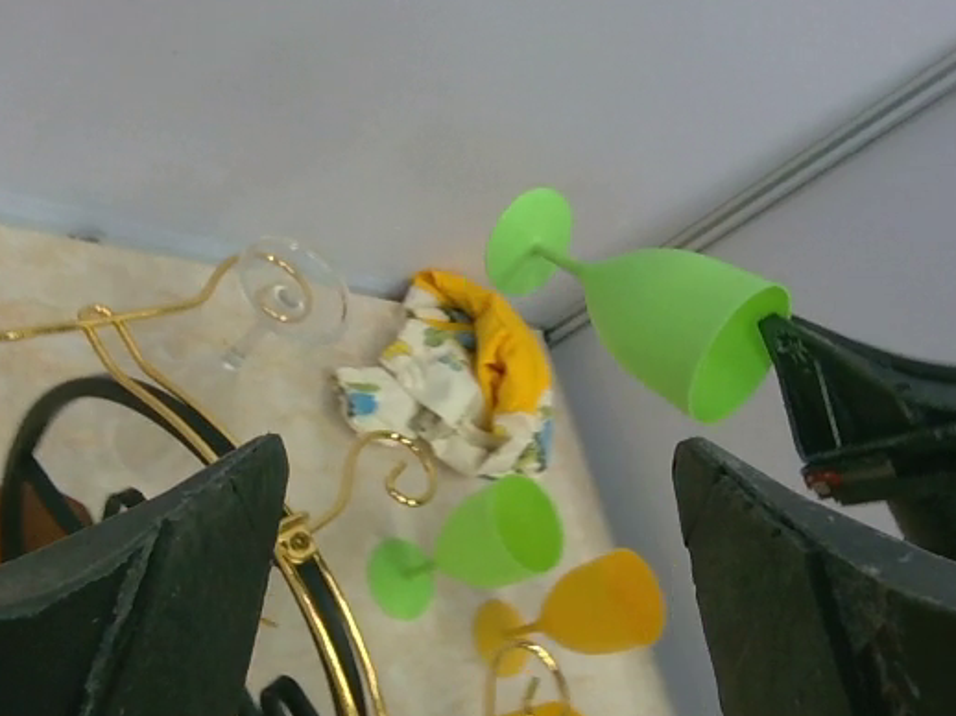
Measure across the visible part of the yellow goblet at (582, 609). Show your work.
True size: about 18.7 cm
Edges: (475, 636), (660, 590)
Apparent size = sqrt((660 - 475)^2 + (636 - 590)^2) = 191 px
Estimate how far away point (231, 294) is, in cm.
68.8
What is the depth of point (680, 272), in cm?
38.0
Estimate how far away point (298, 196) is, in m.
0.687
